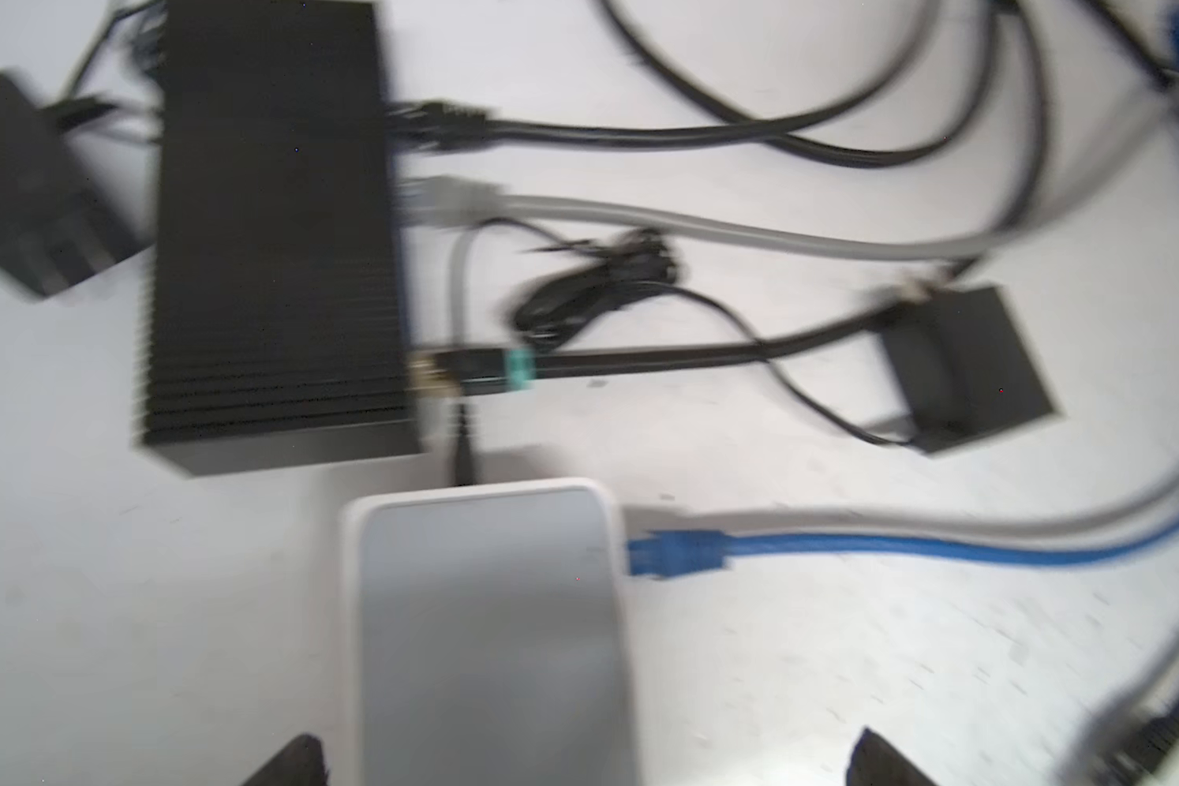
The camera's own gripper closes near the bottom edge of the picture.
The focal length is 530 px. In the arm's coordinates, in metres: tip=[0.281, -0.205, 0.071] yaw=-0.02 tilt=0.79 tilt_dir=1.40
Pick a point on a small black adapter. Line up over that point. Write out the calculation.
Small black adapter: at (13, 179)
Where the gripper would land: (554, 725)
Offset right in the image ≈ -0.153 m
Offset up in the image ≈ 0.135 m
Image right, in the arm's axes = (cos(yaw), sin(yaw)) = (cos(-0.02), sin(-0.02)) = (1.000, -0.020)
Image up, in the arm's axes = (-sin(yaw), cos(yaw)) = (0.020, 1.000)
Move = offset right × image right + offset up × image up = -0.153 × (1.000, -0.020) + 0.135 × (0.020, 1.000) = (-0.150, 0.138) m
New position = tip + move = (0.281, -0.205) + (-0.150, 0.138) = (0.131, -0.067) m
Distance to move = √((-0.150)² + 0.138²) = 0.204 m
Lined up to begin with (within 0.02 m)? 0.204 ≥ 0.02, so no
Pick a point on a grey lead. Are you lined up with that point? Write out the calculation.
Grey lead: at (690, 225)
Where the gripper would land: (554, 725)
Offset right in the image ≈ 0.053 m
Offset up in the image ≈ 0.159 m
Image right, in the arm's axes = (cos(yaw), sin(yaw)) = (cos(-0.02), sin(-0.02)) = (1.000, -0.020)
Image up, in the arm's axes = (-sin(yaw), cos(yaw)) = (0.020, 1.000)
Move = offset right × image right + offset up × image up = 0.053 × (1.000, -0.020) + 0.159 × (0.020, 1.000) = (0.056, 0.158) m
New position = tip + move = (0.281, -0.205) + (0.056, 0.158) = (0.337, -0.047) m
Distance to move = √(0.056² + 0.158²) = 0.168 m
Lined up (within 0.02 m)? 0.168 ≥ 0.02, so no
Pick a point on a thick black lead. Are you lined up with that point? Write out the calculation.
Thick black lead: at (648, 140)
Where the gripper would land: (554, 725)
Offset right in the image ≈ 0.036 m
Offset up in the image ≈ 0.190 m
Image right, in the arm's axes = (cos(yaw), sin(yaw)) = (cos(-0.02), sin(-0.02)) = (1.000, -0.020)
Image up, in the arm's axes = (-sin(yaw), cos(yaw)) = (0.020, 1.000)
Move = offset right × image right + offset up × image up = 0.036 × (1.000, -0.020) + 0.190 × (0.020, 1.000) = (0.040, 0.189) m
New position = tip + move = (0.281, -0.205) + (0.040, 0.189) = (0.321, -0.016) m
Distance to move = √(0.040² + 0.189²) = 0.193 m
Lined up (within 0.02 m)? 0.193 ≥ 0.02, so no
